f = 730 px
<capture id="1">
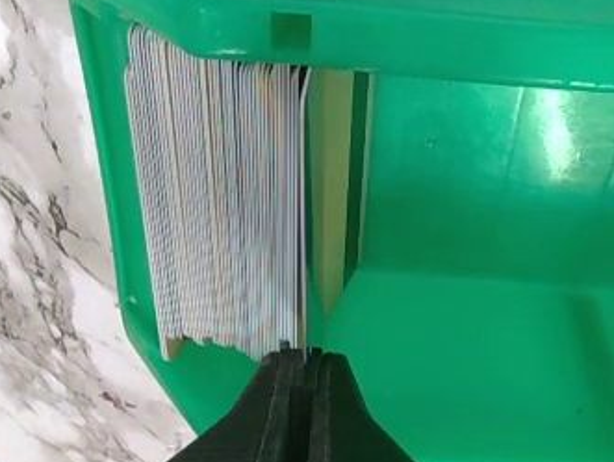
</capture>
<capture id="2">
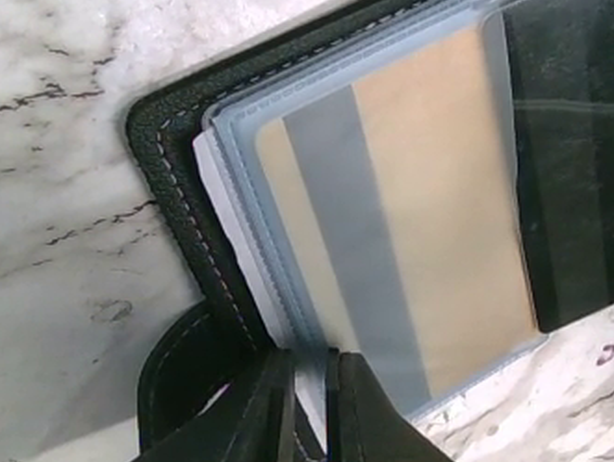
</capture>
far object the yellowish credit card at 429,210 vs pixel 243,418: yellowish credit card at 429,210
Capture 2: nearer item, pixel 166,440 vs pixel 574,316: pixel 166,440
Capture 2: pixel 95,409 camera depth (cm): 13.9
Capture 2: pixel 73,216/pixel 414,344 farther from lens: pixel 414,344
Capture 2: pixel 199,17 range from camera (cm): 11.2
